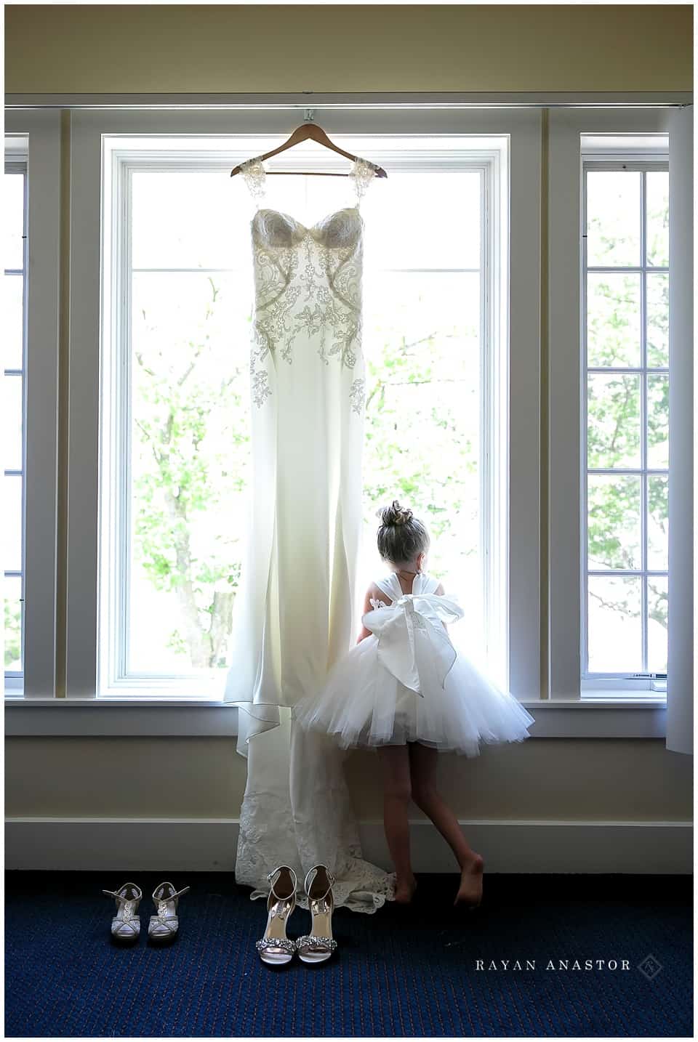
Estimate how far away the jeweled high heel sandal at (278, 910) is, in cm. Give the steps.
Opposite edges: (278, 867), (275, 967)
Real span across the view ≈ 26.7 cm
Span in the image = √((278 − 275)² + (967 − 867)²) = 100 px
Focal length ≈ 710 px
Depth = focal length × real span ÷ span in the image = 710 × 26.7 ÷ 100 = 189.6 cm
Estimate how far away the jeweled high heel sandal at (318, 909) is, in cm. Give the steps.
Opposite edges: (316, 865), (316, 965)
Real span across the view ≈ 26.5 cm
Span in the image = 965 − 865 = 100 px
Depth = focal length × real span ÷ span in the image = 710 × 26.5 ÷ 100 = 188.2 cm
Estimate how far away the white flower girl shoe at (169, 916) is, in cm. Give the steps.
Opposite edges: (169, 882), (153, 943)
Real span across the view ≈ 17.7 cm
Span in the image = √((169 − 153)² + (943 − 882)²) = 63 px
Depth = focal length × real span ÷ span in the image = 710 × 17.7 ÷ 63 = 199.5 cm
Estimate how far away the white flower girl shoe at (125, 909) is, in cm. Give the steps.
Opposite edges: (122, 885), (132, 943)
Real span across the view ≈ 16.3 cm
Span in the image = √((132 − 122)² + (943 − 885)²) = 59 px
Depth = focal length × real span ÷ span in the image = 710 × 16.3 ÷ 59 = 196.2 cm
